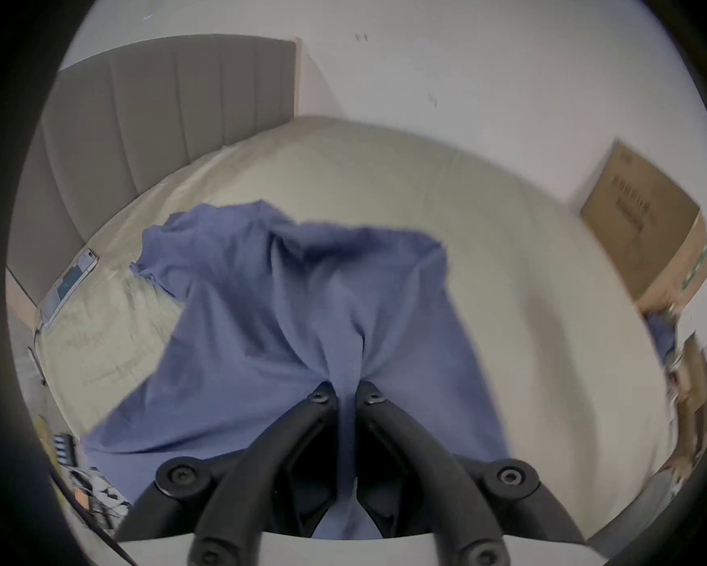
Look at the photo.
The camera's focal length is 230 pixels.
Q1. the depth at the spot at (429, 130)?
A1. The camera is 0.807 metres from the spot at (429, 130).

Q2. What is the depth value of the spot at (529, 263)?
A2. 0.334 metres.

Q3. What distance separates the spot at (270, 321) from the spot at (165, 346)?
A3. About 0.111 metres.

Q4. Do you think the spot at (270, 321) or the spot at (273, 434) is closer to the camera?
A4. The spot at (273, 434), it seems.

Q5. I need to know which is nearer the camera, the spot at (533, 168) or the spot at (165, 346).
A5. The spot at (165, 346) is closer to the camera.

